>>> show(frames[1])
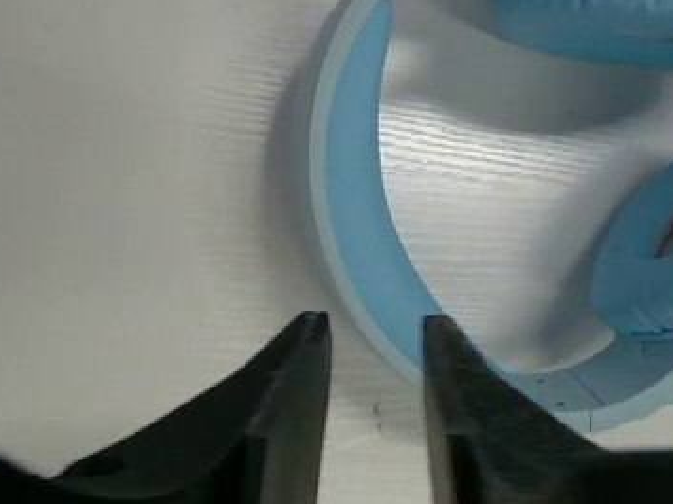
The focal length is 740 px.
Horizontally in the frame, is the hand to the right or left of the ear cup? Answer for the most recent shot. left
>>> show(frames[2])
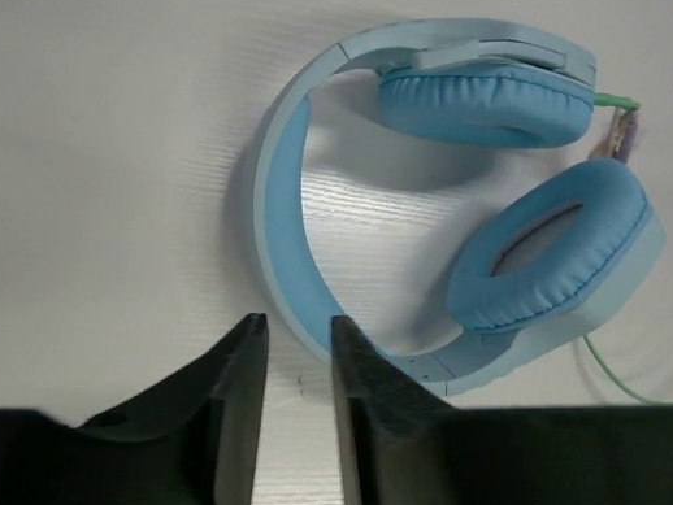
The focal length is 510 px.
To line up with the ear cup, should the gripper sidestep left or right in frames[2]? right
